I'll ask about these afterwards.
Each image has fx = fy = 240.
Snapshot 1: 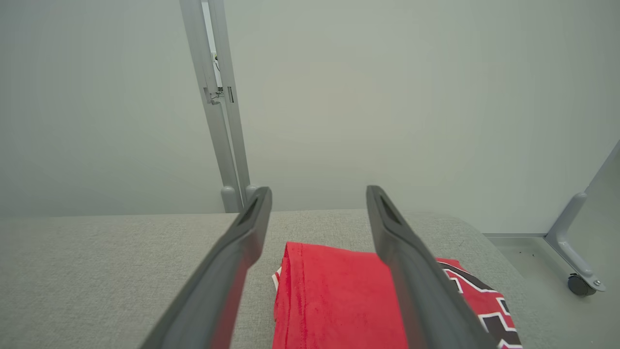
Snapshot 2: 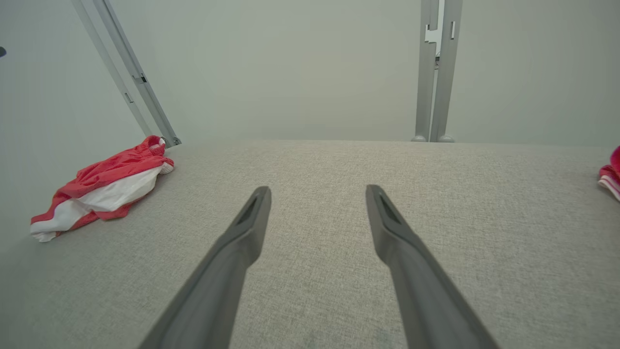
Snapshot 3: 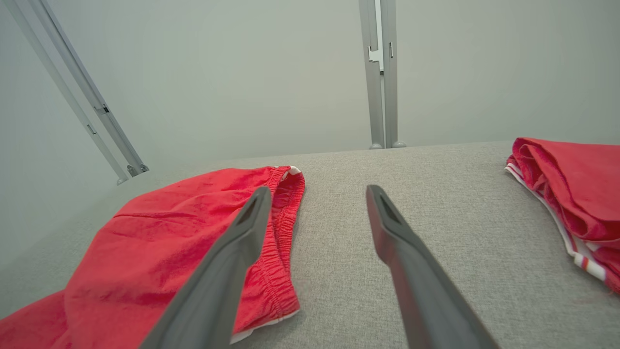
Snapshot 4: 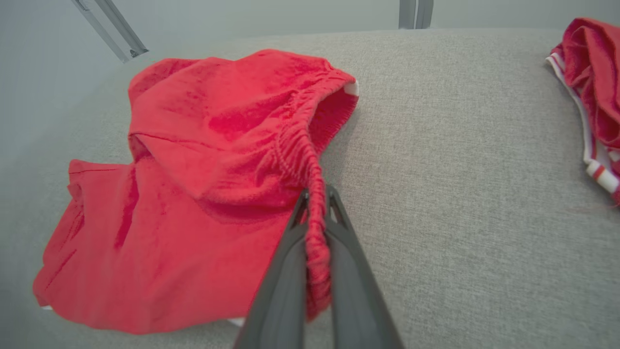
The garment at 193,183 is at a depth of 144mm.
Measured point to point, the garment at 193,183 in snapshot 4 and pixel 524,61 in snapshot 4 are 327mm apart.
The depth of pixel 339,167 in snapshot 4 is 199mm.
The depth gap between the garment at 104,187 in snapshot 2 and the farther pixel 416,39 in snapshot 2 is 214mm.
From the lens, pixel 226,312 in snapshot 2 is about 63mm away.
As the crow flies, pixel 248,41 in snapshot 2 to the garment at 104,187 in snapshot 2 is 547mm.
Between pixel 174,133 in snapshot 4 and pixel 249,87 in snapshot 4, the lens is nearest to pixel 174,133 in snapshot 4.
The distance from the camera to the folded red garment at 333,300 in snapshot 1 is 219mm.
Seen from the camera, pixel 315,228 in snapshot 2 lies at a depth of 242mm.
